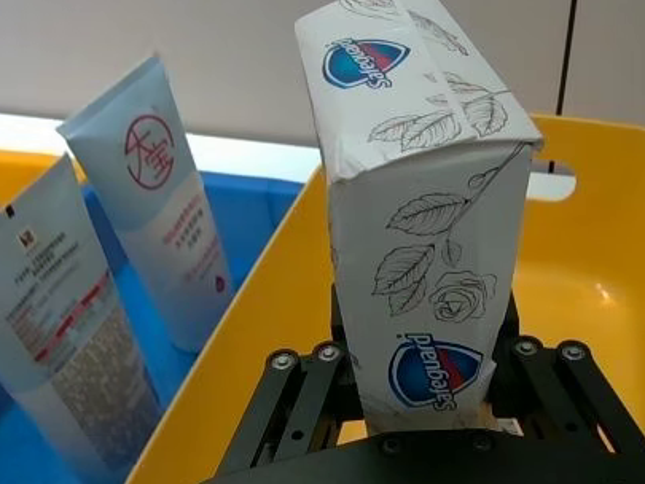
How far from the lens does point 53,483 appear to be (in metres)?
0.353

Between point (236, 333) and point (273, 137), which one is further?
point (273, 137)

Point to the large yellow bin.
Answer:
(636,333)

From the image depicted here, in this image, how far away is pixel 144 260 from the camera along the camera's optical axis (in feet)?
1.108

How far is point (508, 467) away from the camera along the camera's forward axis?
112 millimetres

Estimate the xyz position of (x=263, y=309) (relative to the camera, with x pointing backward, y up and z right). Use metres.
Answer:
(-0.285, -0.030, -0.026)

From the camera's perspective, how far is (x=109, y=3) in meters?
0.557

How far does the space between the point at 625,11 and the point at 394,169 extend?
0.403 m

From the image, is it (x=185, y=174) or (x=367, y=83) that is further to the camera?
(x=185, y=174)

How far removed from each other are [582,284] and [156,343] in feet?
0.914

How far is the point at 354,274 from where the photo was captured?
0.117m

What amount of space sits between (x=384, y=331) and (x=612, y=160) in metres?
0.267

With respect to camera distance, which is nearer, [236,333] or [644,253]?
[236,333]

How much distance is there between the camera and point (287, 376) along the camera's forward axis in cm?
15.1

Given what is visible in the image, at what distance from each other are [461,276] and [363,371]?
0.033m

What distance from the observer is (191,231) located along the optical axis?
351 millimetres

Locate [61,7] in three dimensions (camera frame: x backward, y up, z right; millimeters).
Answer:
(-575, 207, -228)

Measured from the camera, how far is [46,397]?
264mm
